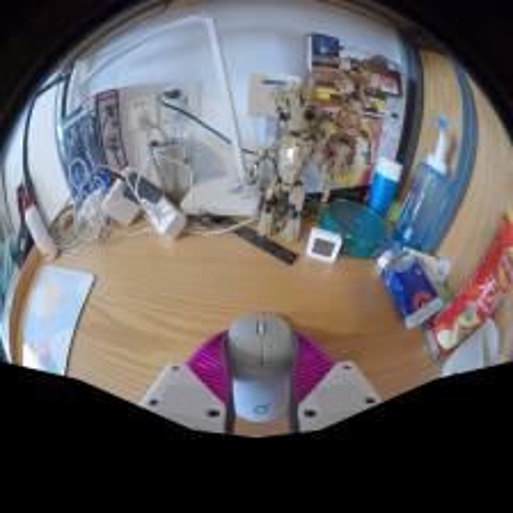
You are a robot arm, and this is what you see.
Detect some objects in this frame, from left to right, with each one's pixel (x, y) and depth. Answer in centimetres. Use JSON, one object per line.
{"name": "white power adapter", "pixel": [120, 207], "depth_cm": 29.7}
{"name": "white desk lamp", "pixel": [218, 195], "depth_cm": 35.6}
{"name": "robot figure", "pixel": [296, 104], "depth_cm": 21.0}
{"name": "white digital clock", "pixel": [324, 246], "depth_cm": 26.2}
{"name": "teal plastic bowl", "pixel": [365, 234], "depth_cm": 28.0}
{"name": "blue cylindrical bottle", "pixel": [385, 175], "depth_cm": 26.9}
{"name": "blue snack package", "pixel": [406, 280], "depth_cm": 22.0}

